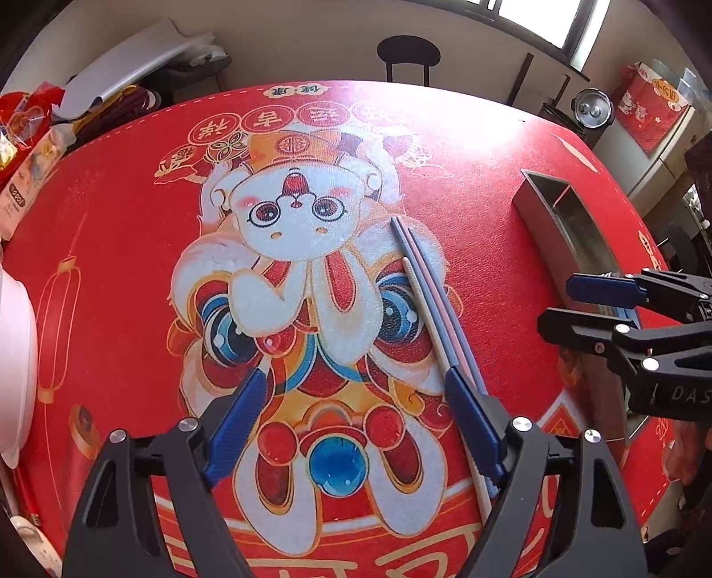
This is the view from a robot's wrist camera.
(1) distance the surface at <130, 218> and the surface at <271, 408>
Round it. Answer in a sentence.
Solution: The real-world distance between the surface at <130, 218> and the surface at <271, 408> is approximately 0.24m.
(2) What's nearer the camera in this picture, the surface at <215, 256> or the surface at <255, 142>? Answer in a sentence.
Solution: Between the surface at <215, 256> and the surface at <255, 142>, the one closer to the camera is the surface at <215, 256>.
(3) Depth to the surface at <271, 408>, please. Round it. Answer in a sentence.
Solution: The surface at <271, 408> appears at a camera distance of 0.15m.
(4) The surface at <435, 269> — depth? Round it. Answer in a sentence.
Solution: The surface at <435, 269> lies at roughly 0.21m from the camera.
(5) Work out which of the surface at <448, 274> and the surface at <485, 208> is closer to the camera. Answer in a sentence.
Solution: Of the surface at <448, 274> and the surface at <485, 208>, the lower depth value goes to the surface at <448, 274>.
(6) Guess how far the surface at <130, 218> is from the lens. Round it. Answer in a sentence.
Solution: Measured from the camera, the surface at <130, 218> is 0.20m away.
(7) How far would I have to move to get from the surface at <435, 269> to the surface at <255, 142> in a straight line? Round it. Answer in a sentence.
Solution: The surface at <435, 269> and the surface at <255, 142> are 0.24m apart.
